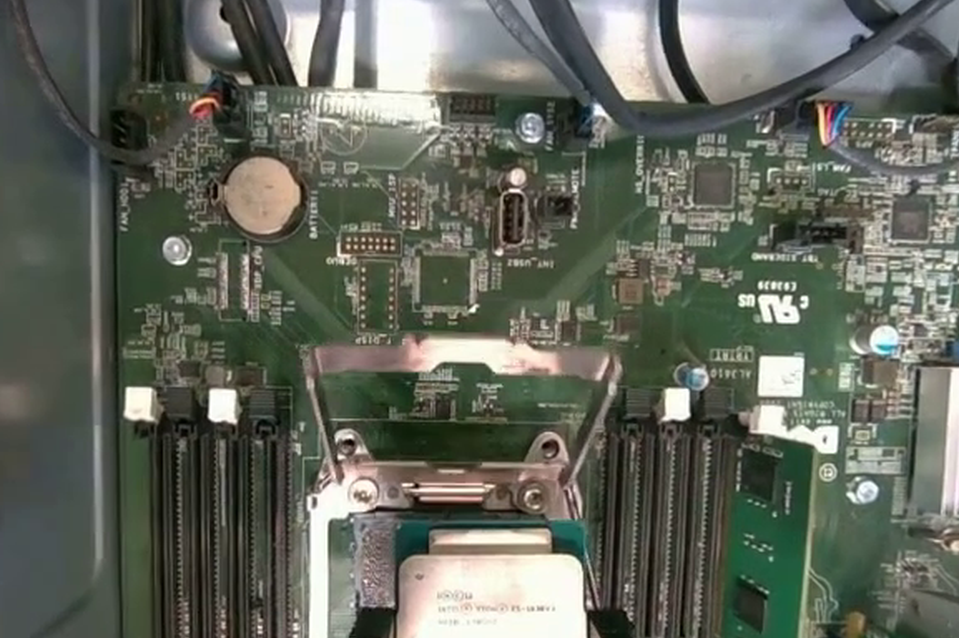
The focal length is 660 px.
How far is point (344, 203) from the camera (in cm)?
17.9
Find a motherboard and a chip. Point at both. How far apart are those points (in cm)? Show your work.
Motherboard: pixel (785, 298), depth ≈ 18.7 cm
Chip: pixel (712, 176), depth ≈ 18.3 cm
Offset in the image plane ≈ 4.0 cm
Depth offset = 18.7 - 18.3 = 0.4 cm
Straight-line distance = √(offset in the image plane² + depth offset²) = √(4.0² + 0.4²) = 4.0 cm
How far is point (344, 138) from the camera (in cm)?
17.8
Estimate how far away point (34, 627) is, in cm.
14.7
